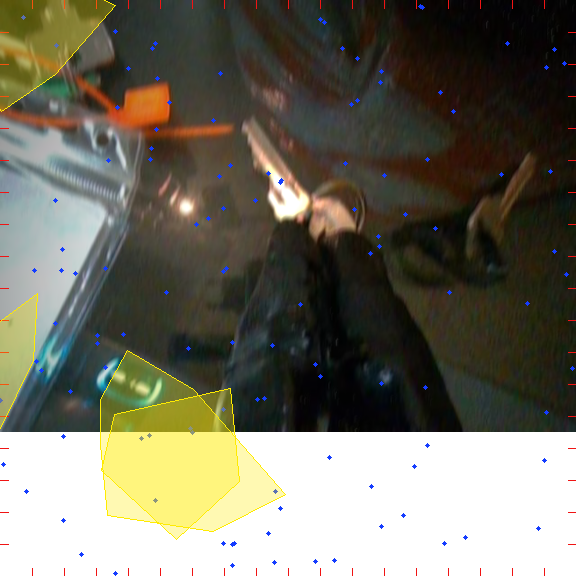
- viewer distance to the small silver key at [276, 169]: 4.6 inches
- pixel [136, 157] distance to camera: 4.2 inches
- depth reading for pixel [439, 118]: 5.3 inches
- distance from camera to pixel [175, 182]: 4.7 inches
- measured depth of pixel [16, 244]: 4.2 inches
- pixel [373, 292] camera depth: 2.6 inches
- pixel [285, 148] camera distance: 4.9 inches
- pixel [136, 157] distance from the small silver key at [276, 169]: 1.7 inches
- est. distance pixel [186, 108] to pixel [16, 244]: 2.6 inches
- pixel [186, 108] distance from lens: 4.9 inches
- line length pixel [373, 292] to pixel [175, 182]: 3.1 inches
